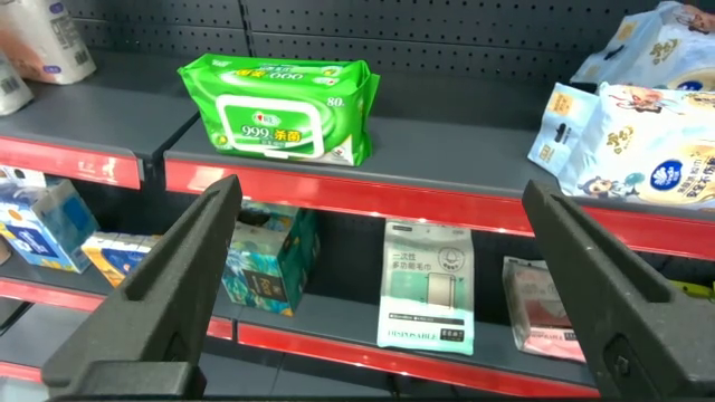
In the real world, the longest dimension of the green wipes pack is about 0.19 metres.
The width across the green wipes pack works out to 0.11 metres.
